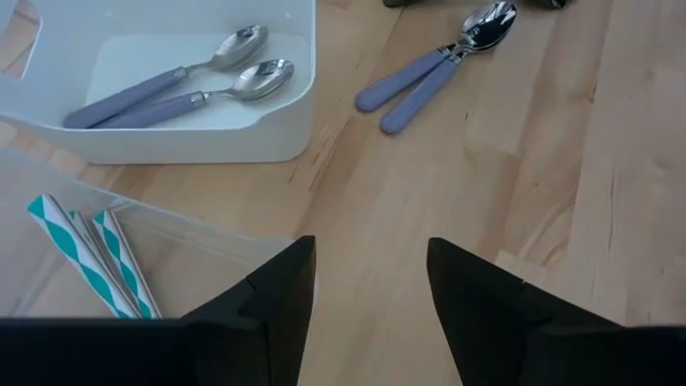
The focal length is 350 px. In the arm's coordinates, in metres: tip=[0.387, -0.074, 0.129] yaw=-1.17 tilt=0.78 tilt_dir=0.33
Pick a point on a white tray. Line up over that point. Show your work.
White tray: at (289, 118)
Spot straight below the gripper: (347, 307)
Gap right in the picture ≈ -0.039 m
Gap up in the picture ≈ 0.097 m
Picture right, in the arm's axes = (cos(yaw), sin(yaw)) = (cos(-1.17), sin(-1.17)) = (0.390, -0.921)
Picture up, in the arm's axes = (-sin(yaw), cos(yaw)) = (0.921, 0.390)
Move = gap right × picture right + gap up × picture up = -0.039 × (0.390, -0.921) + 0.097 × (0.921, 0.390) = (0.074, 0.074) m
Goal = tip + move = (0.387, -0.074) + (0.074, 0.074) = (0.461, 0.000) m
Length of the move = √(0.074² + 0.074²) = 0.105 m
Already lined up (within 0.02 m)? 0.105 ≥ 0.02, so no
